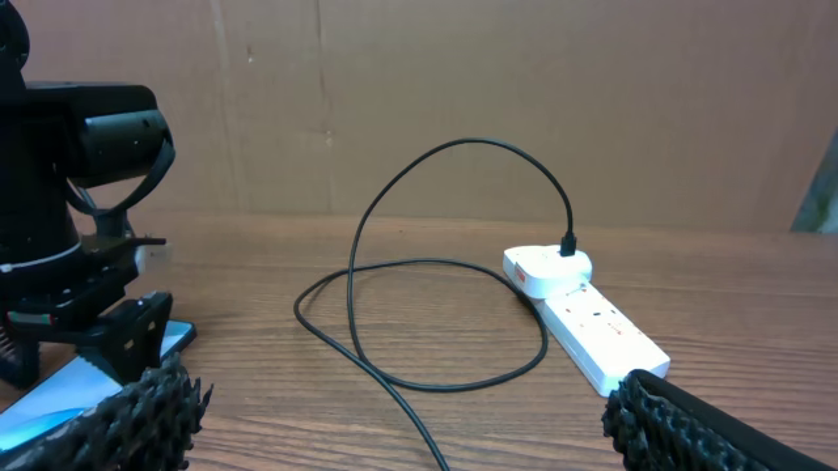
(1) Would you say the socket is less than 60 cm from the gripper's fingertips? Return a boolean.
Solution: True
